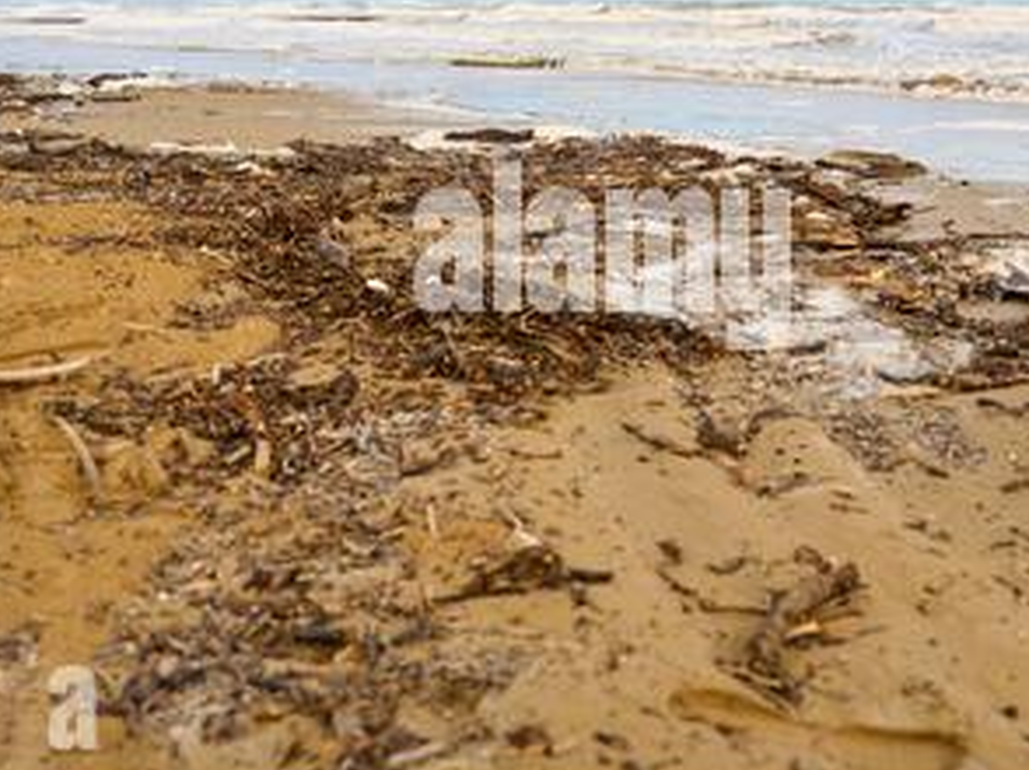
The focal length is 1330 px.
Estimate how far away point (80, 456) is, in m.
4.457
